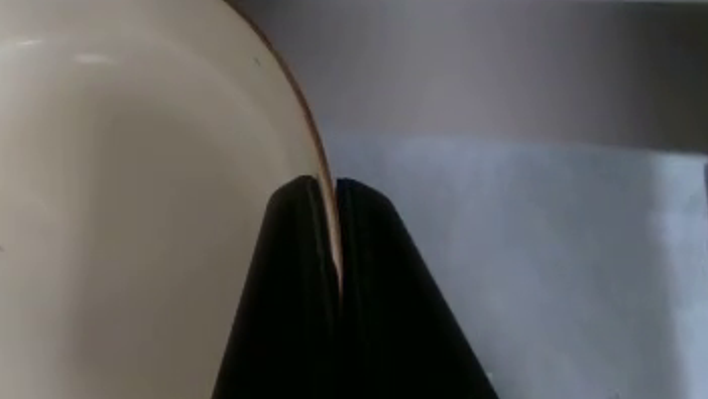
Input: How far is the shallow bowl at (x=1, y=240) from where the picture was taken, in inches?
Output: Roughly 6.2 inches.
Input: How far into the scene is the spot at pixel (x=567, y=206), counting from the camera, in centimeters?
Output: Its depth is about 64.5 centimeters.
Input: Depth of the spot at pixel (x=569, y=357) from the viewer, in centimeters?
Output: Depth: 63.5 centimeters.
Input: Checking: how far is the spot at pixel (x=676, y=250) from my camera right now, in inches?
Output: The spot at pixel (x=676, y=250) sits about 24.8 inches away.
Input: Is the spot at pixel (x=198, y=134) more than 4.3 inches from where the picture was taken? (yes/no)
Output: yes
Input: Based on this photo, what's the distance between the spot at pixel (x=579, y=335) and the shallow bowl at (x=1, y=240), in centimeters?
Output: That's roughly 57.3 centimeters.
